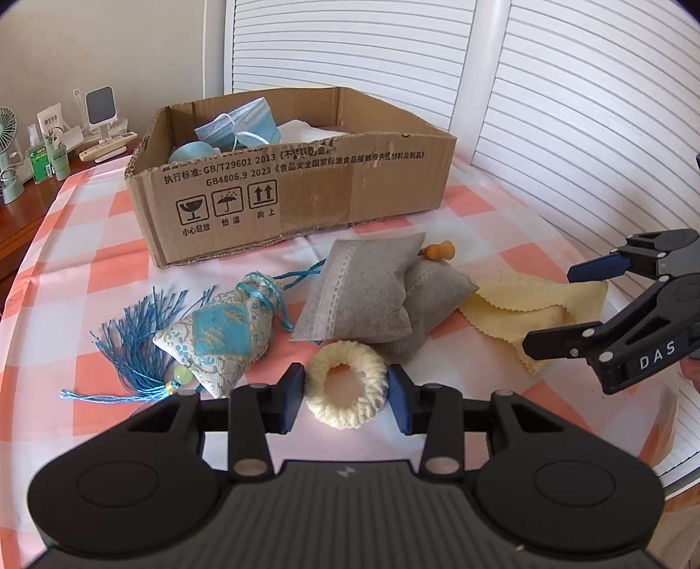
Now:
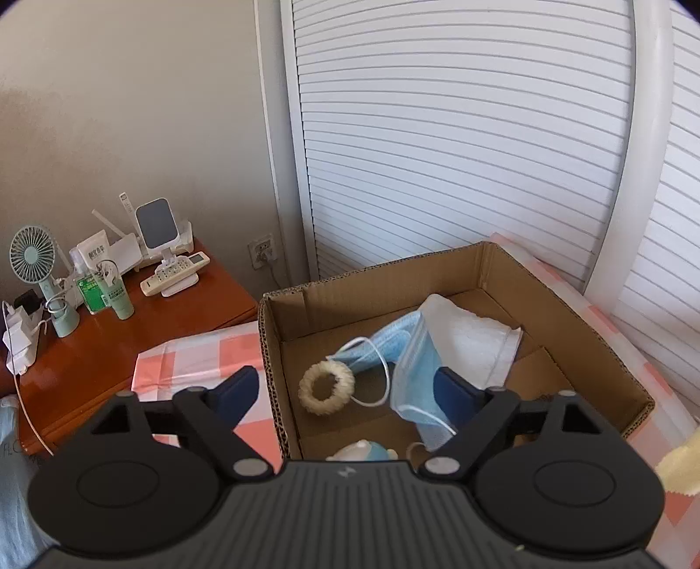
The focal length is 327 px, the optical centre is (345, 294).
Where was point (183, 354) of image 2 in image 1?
[102, 167]
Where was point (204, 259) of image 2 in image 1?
[133, 135]
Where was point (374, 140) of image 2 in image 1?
[286, 51]
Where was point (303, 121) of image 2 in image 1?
[234, 43]
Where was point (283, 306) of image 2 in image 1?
[178, 114]
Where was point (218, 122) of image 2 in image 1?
[163, 41]
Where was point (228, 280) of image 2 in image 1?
hidden
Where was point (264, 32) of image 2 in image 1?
out of view
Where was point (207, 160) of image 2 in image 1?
[149, 71]
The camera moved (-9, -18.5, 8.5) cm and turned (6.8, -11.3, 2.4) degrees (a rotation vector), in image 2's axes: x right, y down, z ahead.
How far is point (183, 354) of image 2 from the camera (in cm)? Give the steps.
In image 1: (102, 167)
Lens distortion: too large to triangulate
Estimated depth ≈ 32.6 cm
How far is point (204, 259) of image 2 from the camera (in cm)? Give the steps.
In image 1: (133, 135)
Lens distortion: too large to triangulate
Estimated depth ≈ 53.7 cm
